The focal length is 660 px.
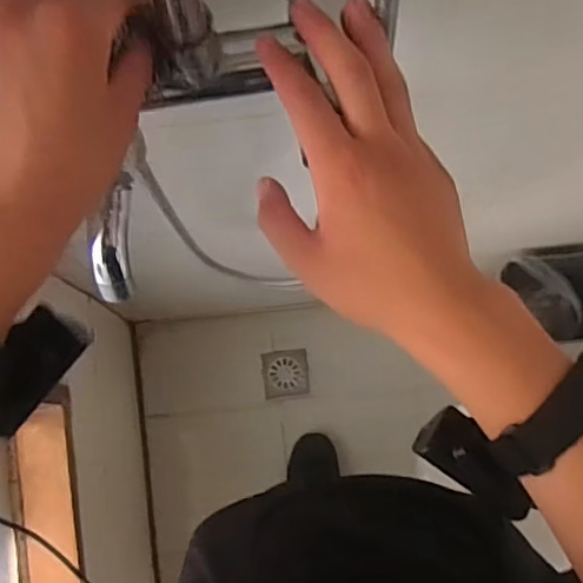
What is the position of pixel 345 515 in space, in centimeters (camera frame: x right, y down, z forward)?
(3.7, 15.4, 43.9)

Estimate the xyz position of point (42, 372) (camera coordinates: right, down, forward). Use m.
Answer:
(-0.129, 0.043, 0.338)

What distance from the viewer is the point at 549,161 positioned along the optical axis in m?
1.414

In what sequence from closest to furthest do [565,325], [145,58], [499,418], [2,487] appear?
1. [499,418]
2. [145,58]
3. [2,487]
4. [565,325]

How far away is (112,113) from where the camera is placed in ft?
1.093

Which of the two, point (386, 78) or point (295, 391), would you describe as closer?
point (386, 78)

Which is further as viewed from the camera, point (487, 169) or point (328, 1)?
point (487, 169)

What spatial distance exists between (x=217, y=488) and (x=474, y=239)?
2.667 ft

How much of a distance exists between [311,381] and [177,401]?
11.72 inches

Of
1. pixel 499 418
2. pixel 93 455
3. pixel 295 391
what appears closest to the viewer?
pixel 499 418

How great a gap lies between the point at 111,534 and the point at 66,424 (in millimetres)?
233

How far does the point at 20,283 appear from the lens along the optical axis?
0.995 feet

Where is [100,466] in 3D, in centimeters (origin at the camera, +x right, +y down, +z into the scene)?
(-32.5, 29.9, 109.3)

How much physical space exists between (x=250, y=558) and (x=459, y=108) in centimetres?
118.5

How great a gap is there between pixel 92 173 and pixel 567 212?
1323mm

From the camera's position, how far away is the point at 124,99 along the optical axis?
1.126ft

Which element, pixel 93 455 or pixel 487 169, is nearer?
pixel 93 455

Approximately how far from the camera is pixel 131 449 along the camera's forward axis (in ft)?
4.233

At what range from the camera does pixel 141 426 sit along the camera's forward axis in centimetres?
139.8

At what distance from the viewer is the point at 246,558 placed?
1.391 feet

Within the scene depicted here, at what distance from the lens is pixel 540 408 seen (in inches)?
12.09

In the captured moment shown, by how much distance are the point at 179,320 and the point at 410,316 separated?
1152mm

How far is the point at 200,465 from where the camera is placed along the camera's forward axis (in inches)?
55.52
